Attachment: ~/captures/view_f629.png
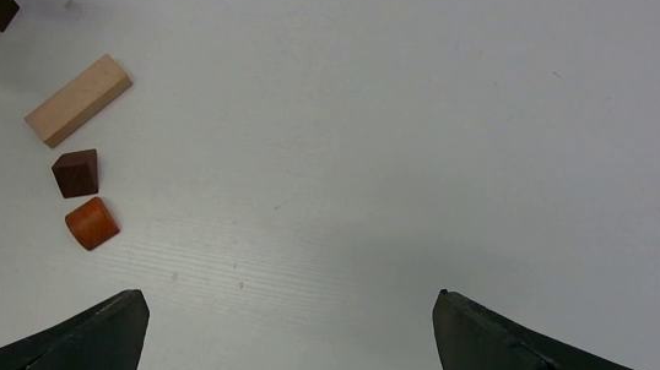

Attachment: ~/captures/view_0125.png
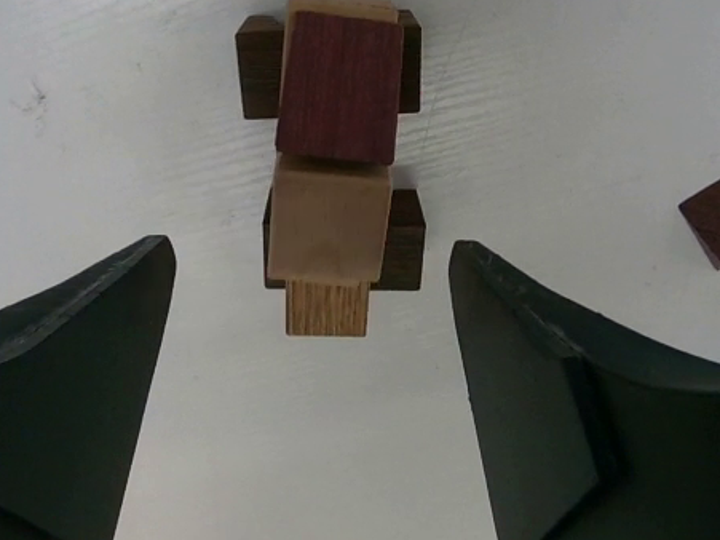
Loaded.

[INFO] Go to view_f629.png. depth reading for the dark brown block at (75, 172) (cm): 38.3
